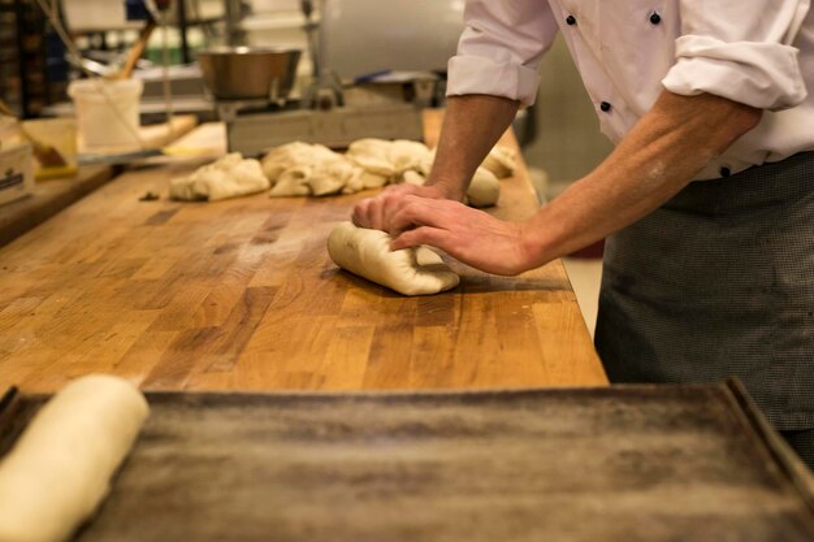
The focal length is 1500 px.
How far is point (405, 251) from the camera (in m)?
2.249
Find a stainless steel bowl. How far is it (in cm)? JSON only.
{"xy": [249, 72], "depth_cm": 352.7}
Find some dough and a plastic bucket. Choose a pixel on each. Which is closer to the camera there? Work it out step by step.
Dough: pixel (389, 261), depth: about 222.9 cm
Plastic bucket: pixel (107, 111), depth: about 378.7 cm
Comparison: 222.9 < 378.7
Closer to the camera: dough
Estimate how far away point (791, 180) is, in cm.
218.5
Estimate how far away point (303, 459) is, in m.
1.710
